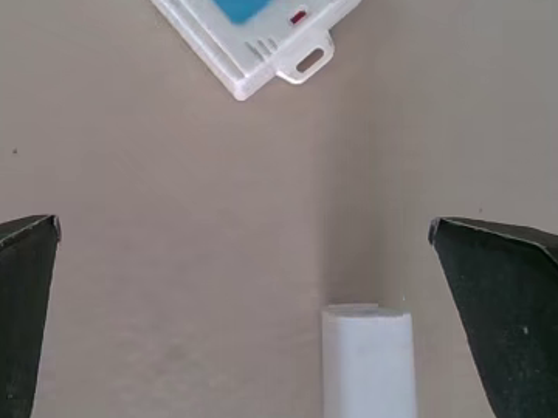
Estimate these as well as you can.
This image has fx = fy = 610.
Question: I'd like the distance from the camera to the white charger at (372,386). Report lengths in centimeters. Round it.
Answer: around 19 cm

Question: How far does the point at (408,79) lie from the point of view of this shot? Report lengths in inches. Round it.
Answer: around 9 in

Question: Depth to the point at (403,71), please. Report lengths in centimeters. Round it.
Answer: around 23 cm

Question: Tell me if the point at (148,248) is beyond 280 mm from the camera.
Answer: nope

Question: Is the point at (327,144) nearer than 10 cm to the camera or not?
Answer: nope

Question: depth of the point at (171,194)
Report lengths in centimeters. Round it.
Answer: around 22 cm

